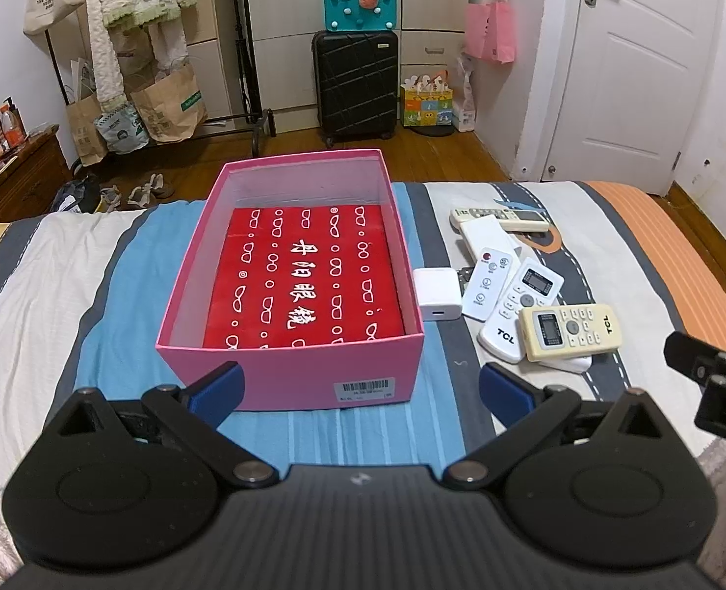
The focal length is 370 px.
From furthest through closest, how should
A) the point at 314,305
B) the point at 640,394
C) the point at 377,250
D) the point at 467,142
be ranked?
the point at 467,142
the point at 377,250
the point at 314,305
the point at 640,394

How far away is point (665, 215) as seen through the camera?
1.748 ft

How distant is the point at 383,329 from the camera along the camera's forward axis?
0.363 metres

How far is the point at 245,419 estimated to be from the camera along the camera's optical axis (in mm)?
325

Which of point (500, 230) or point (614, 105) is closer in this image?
point (500, 230)

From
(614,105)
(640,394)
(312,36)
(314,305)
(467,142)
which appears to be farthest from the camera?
(467,142)

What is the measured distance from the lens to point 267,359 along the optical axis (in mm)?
260

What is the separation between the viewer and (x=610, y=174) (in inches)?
55.07

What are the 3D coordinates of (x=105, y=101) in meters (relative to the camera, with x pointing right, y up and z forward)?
(-0.931, 0.692, 0.944)

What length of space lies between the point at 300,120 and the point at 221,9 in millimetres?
734

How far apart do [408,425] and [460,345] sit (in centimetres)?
10.3

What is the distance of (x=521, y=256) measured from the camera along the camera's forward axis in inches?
17.87

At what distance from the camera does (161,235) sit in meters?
0.531

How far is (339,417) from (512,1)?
5.247 ft

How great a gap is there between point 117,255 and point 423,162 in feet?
4.322

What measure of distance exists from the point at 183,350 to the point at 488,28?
5.269ft

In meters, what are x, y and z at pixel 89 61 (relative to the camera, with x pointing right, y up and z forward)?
(-1.293, 1.093, 1.098)

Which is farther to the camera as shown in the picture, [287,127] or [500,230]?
[287,127]

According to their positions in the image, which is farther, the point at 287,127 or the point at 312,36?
the point at 287,127

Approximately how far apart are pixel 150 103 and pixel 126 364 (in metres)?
1.332

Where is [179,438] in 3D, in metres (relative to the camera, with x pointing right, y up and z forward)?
(-0.040, -0.032, 0.069)

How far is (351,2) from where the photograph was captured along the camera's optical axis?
114.1 centimetres

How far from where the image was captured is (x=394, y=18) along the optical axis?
122.9 cm
